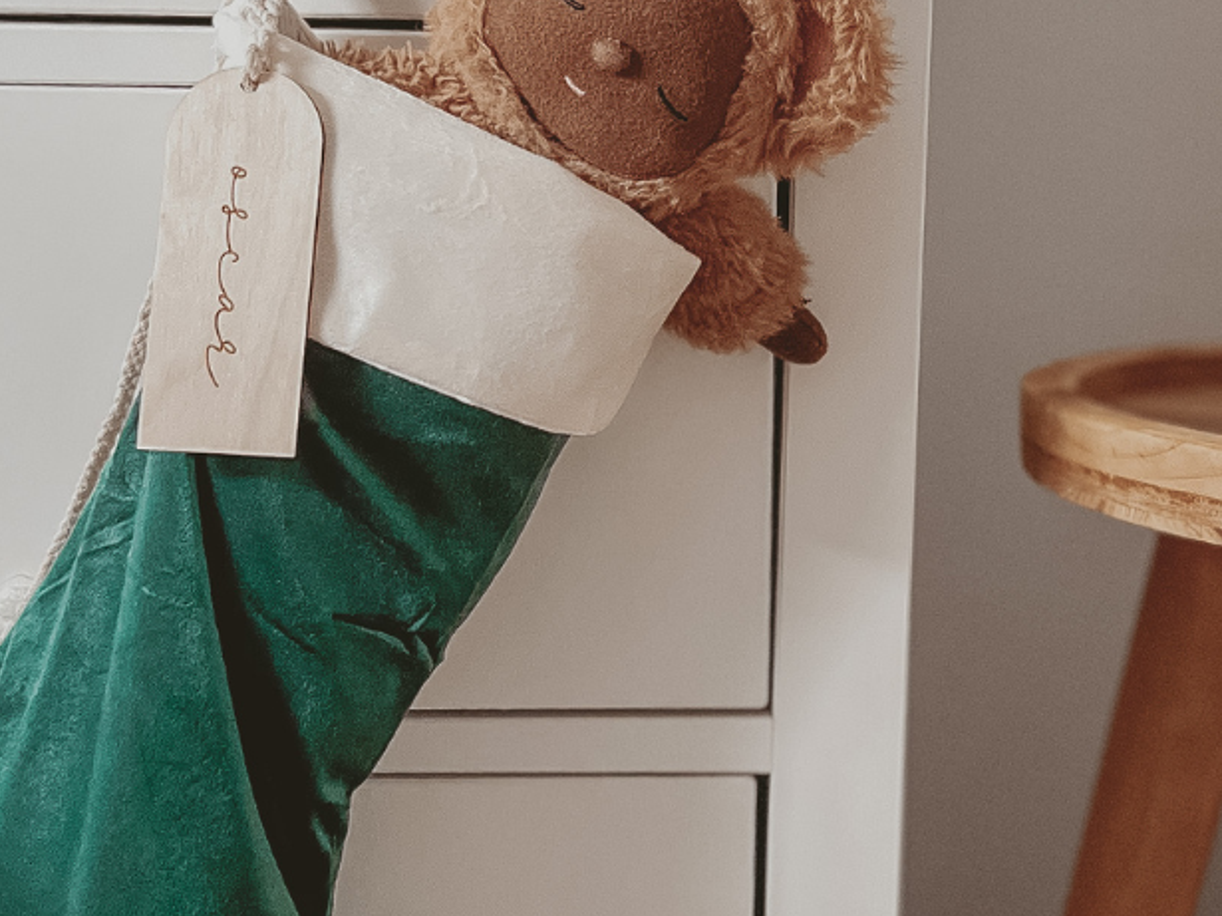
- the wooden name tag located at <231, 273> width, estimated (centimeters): 5
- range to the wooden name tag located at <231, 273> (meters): 0.85
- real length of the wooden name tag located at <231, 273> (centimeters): 11
